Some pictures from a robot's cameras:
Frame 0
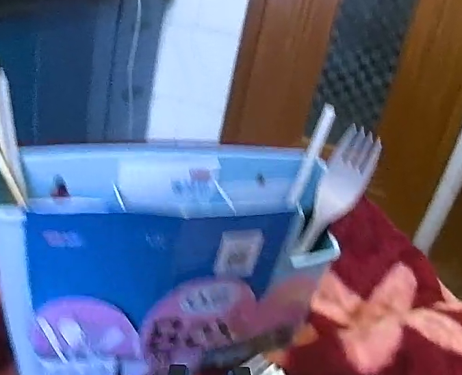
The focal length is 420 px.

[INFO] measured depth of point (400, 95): 4.7 ft.
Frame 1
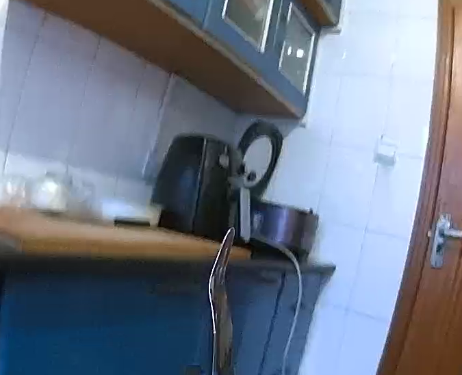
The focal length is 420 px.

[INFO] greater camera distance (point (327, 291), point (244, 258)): Point (327, 291).
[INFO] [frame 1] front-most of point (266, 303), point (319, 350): Point (266, 303).
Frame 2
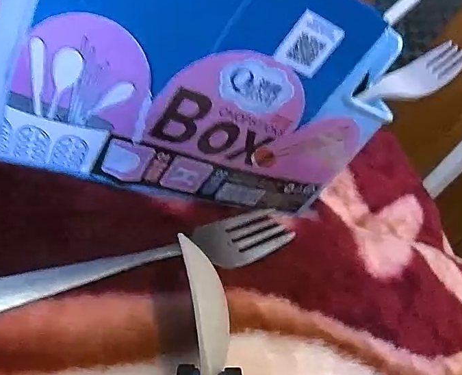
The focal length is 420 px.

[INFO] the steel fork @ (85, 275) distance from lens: 0.4 ft.
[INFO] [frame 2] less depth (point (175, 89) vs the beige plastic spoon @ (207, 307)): The beige plastic spoon @ (207, 307).
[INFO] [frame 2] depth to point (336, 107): 0.6 ft.
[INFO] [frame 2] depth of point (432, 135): 4.7 ft.
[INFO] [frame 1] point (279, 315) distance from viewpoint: 3.9 ft.
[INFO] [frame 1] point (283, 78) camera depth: 4.7 ft.
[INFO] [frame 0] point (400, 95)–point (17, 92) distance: 4.0 ft.
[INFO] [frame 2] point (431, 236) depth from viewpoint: 1.2 ft.
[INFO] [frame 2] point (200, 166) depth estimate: 0.6 ft.
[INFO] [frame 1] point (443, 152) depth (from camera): 4.4 ft.
